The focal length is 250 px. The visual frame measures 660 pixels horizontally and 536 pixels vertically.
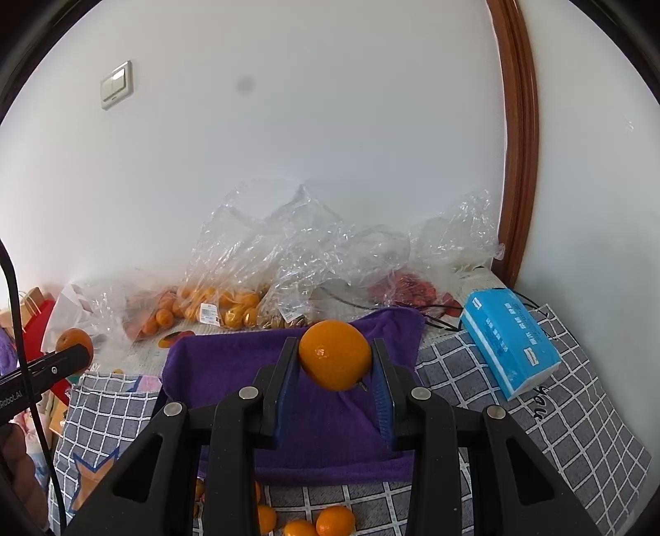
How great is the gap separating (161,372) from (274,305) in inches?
9.37

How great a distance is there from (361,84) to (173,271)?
0.525 metres

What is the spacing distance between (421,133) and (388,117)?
0.225ft

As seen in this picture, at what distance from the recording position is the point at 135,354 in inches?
14.45

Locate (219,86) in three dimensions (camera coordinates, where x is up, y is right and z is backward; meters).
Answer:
(0.330, -0.195, -0.304)

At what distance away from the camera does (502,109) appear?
0.349 m

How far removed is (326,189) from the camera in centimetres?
43.0

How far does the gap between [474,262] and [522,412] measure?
29.8 cm

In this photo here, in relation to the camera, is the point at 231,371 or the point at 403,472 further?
the point at 231,371

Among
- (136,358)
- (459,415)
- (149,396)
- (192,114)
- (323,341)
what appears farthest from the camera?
(136,358)

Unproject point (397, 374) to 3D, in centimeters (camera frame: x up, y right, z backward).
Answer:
(-3.5, 2.4, -8.9)

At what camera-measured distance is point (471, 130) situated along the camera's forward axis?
38.0cm

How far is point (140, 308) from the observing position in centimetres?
38.7

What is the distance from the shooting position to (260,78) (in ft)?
1.014

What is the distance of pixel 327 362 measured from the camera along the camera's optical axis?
0.331 feet

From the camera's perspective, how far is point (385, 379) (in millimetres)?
87

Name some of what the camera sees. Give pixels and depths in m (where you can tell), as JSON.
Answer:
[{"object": "grey checked cloth", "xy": [578, 412]}, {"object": "blue tissue pack", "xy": [510, 338], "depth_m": 0.255}, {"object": "smaller orange", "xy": [334, 355], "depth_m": 0.102}]

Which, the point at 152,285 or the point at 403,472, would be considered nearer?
the point at 403,472
